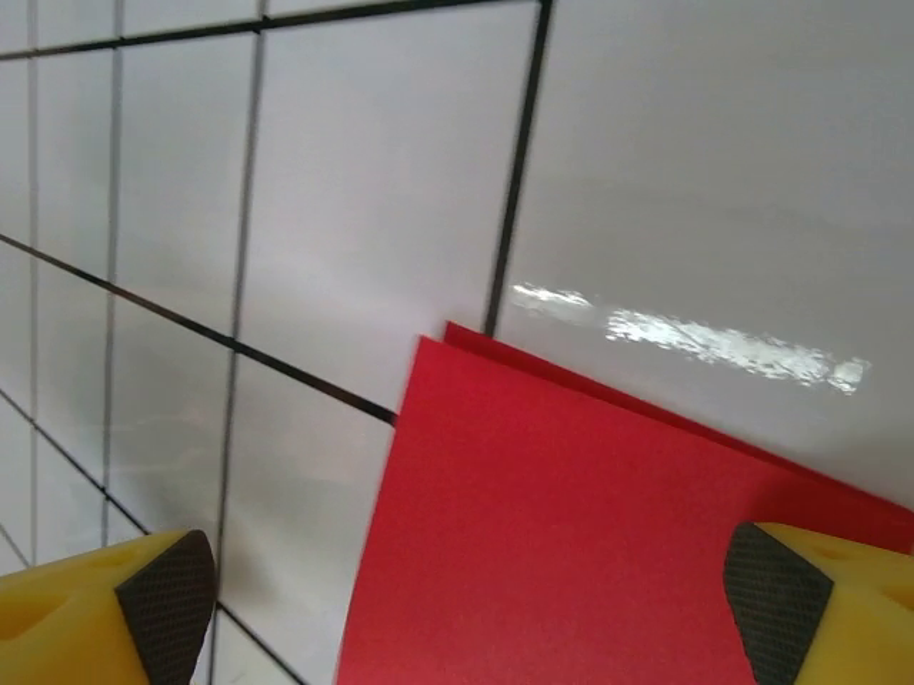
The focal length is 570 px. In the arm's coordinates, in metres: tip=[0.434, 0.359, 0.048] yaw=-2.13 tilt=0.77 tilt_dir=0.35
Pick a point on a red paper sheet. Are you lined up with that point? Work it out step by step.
Red paper sheet: at (553, 524)
Spot straight below the gripper: (557, 510)
Gap right in the image ≈ -0.001 m
Gap up in the image ≈ -0.003 m
Image right, in the arm's axes = (cos(yaw), sin(yaw)) = (cos(-2.13), sin(-2.13)) = (-0.531, -0.848)
Image up, in the arm's axes = (-sin(yaw), cos(yaw)) = (0.848, -0.531)
Move = gap right × image right + gap up × image up = -0.001 × (-0.531, -0.848) + (-0.003) × (0.848, -0.531) = (-0.002, 0.002) m
Target = tip + move = (0.434, 0.359) + (-0.002, 0.002) = (0.432, 0.361) m
Length of the move = √((-0.002)² + 0.002²) = 0.003 m
Lined up (within 0.02 m)? 0.003 < 0.02, so yes
